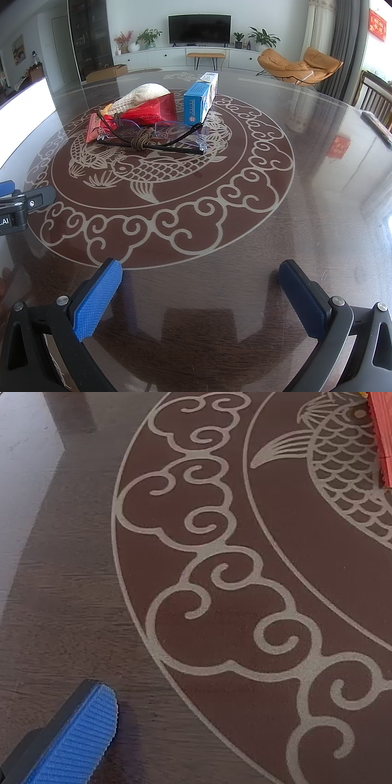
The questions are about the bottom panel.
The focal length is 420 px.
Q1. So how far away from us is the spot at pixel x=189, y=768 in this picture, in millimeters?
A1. 103mm

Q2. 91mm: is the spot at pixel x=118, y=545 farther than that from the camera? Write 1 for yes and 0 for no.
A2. 1

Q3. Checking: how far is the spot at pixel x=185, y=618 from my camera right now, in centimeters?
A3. 12.7cm

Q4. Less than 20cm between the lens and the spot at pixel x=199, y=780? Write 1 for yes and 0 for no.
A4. 1

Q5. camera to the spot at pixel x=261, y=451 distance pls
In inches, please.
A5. 6.4in

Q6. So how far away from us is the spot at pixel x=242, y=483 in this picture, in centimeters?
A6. 15.4cm

